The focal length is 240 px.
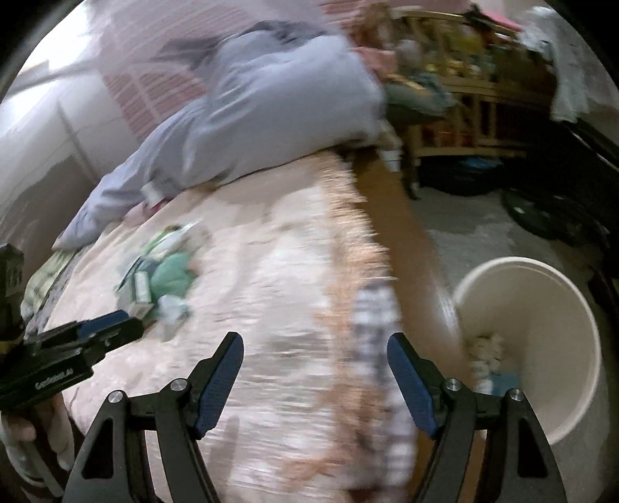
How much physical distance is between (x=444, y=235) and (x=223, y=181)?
0.760 metres

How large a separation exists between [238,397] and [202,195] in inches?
18.20

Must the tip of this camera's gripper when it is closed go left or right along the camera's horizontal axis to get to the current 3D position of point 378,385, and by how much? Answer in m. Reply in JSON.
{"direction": "right", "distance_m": 0.041}

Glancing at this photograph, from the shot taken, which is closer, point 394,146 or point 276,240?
point 276,240

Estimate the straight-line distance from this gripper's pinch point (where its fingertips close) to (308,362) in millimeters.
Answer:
45

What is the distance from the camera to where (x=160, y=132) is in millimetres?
406

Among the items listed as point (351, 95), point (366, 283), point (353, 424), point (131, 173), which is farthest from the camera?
point (131, 173)

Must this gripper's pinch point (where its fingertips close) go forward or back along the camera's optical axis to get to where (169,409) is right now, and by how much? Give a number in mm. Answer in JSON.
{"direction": "back", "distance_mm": 71}

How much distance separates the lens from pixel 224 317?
226mm

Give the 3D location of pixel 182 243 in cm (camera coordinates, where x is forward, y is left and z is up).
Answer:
(31.1, 18.9, 4.5)

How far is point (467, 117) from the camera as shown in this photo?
0.631 meters

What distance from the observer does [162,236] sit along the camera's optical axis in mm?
303

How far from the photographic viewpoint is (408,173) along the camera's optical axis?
903 mm

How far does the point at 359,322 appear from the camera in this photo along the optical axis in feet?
0.537

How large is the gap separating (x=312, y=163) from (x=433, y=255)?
9.02 inches

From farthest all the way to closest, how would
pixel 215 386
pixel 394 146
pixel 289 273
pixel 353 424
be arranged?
pixel 394 146 > pixel 289 273 > pixel 353 424 > pixel 215 386

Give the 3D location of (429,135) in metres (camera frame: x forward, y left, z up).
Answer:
(0.748, -0.466, 0.550)

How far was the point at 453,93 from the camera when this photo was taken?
566 millimetres

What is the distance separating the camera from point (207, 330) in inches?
8.80

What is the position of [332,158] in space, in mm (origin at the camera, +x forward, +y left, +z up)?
(332, -32, 177)

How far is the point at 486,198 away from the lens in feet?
2.739

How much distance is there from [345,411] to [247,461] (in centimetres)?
8.4

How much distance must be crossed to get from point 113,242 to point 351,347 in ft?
2.633

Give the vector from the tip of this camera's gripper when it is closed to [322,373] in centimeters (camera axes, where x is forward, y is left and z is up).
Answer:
(2.7, -0.6, -3.2)

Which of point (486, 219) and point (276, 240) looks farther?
point (486, 219)

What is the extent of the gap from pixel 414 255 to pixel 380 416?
15.0 cm

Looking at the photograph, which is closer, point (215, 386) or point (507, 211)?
point (215, 386)
